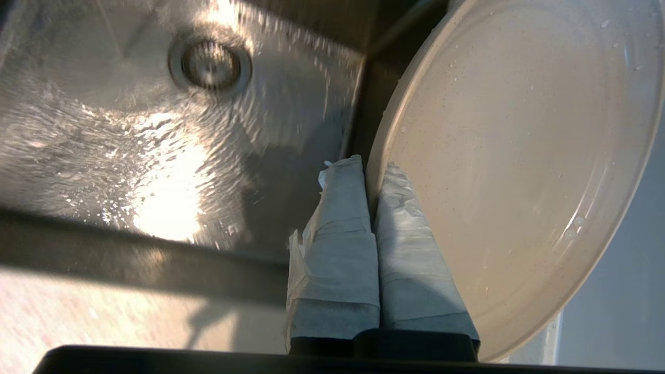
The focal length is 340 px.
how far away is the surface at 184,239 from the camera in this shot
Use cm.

~47.7cm

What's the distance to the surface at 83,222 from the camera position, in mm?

~435mm

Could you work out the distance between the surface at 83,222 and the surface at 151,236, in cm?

~8.4cm

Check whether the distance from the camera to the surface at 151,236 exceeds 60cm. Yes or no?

no

